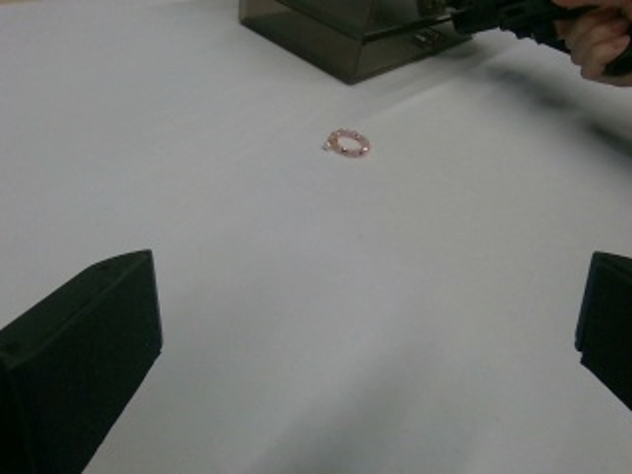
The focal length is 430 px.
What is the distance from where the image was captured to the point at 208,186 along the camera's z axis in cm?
23.0

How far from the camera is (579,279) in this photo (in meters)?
0.234

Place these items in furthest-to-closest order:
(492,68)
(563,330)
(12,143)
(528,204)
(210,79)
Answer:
1. (492,68)
2. (210,79)
3. (528,204)
4. (12,143)
5. (563,330)

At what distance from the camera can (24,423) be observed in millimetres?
57

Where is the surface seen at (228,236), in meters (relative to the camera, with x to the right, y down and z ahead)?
(-0.042, 0.000, 0.209)

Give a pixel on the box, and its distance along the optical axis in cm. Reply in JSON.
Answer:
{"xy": [346, 38], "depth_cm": 32.0}

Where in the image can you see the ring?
[348,145]

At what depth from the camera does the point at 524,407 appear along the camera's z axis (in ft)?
0.568

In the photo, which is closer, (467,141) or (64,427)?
(64,427)

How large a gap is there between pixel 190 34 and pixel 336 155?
0.179 meters

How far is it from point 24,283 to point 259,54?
25.3 centimetres

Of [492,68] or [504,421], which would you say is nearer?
[504,421]

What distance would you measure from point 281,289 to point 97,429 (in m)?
0.123

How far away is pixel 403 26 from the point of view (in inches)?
13.62

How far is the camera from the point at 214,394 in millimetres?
156

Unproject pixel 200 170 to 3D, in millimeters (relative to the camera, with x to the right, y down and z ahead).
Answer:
(-63, -36, 238)

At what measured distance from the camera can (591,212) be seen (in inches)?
11.10

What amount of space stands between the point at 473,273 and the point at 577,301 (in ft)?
0.193

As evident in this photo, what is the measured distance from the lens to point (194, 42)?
343 mm
